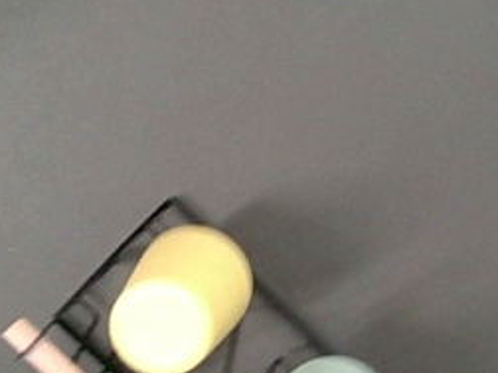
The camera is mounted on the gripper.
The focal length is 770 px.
In this image, is the yellow cup at column 184, row 297 narrower than 26 mm? (yes/no)
Answer:
No.
